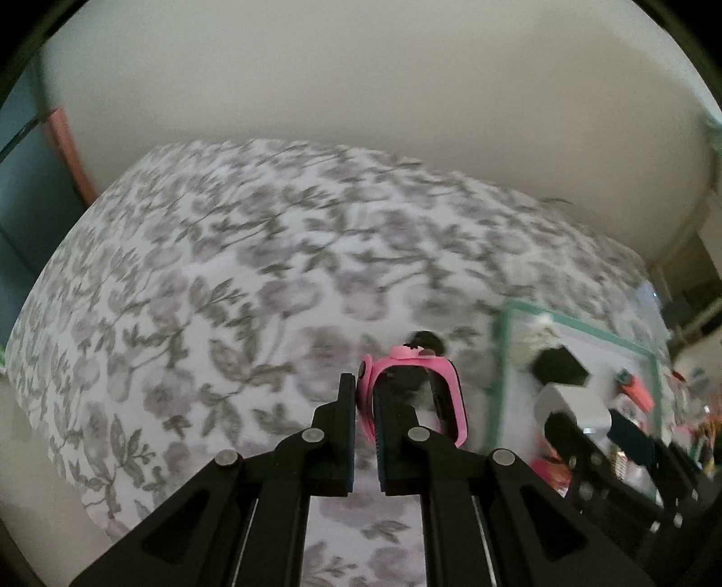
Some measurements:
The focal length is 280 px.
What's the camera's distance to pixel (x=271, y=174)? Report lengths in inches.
16.0
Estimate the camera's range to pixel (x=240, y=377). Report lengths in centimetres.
23.9
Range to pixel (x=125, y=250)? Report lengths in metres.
0.321
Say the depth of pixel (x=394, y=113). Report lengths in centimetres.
40.4
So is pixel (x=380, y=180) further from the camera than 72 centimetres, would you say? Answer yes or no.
no
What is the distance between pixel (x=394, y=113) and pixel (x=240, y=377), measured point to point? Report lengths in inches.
18.9
